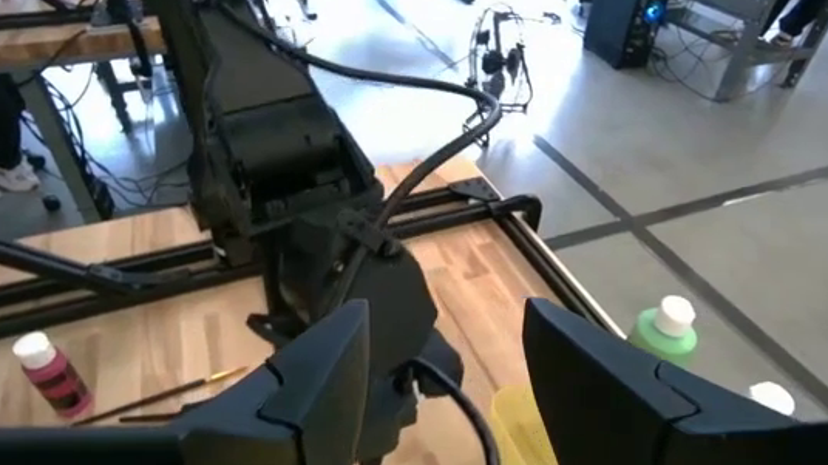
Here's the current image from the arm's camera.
Query: How far are the tips of the gripper jaws from the white cap at (675, 312) (centimetres)? Round it. Tell me briefly.
Result: Looks like 37 centimetres.
